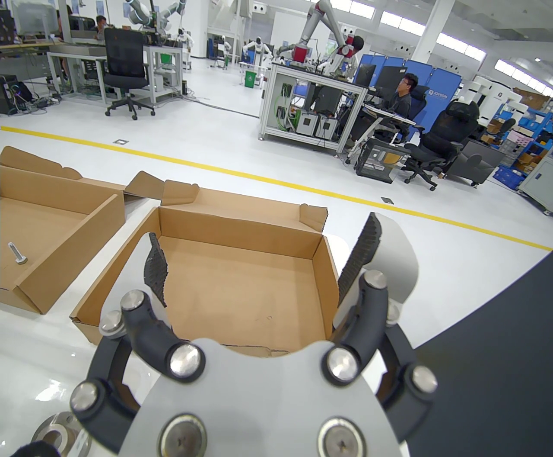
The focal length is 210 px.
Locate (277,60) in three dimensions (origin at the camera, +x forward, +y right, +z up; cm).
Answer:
(252.1, 17.9, 203.1)

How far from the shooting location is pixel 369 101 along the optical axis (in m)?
2.70

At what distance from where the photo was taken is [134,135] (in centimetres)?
231.0

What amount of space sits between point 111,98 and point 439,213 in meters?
4.81

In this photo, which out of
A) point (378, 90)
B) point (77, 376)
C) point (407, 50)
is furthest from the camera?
point (407, 50)

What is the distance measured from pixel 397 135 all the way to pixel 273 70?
1865mm

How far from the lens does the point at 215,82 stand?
194.60 inches

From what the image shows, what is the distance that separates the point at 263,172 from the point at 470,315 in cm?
187.8

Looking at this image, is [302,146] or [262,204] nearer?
[262,204]

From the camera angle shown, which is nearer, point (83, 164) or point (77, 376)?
point (77, 376)

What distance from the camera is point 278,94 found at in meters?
2.51

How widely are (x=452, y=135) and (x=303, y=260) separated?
391.0 cm

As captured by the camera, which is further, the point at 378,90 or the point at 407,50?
the point at 407,50

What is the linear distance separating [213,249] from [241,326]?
0.528 ft

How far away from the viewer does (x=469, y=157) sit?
10.570ft

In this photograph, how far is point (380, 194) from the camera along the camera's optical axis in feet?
7.63

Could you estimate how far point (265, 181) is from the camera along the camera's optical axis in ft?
6.67

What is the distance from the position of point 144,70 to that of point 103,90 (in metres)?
0.69

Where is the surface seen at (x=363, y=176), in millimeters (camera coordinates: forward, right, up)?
(2568, 1265, 572)

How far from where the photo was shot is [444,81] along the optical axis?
3.82 m

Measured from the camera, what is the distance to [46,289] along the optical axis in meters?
0.27

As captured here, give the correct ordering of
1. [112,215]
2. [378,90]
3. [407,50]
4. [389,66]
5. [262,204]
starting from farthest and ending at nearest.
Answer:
[407,50]
[378,90]
[389,66]
[262,204]
[112,215]

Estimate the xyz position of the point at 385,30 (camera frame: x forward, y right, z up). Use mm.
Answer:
(5181, 3394, 5272)
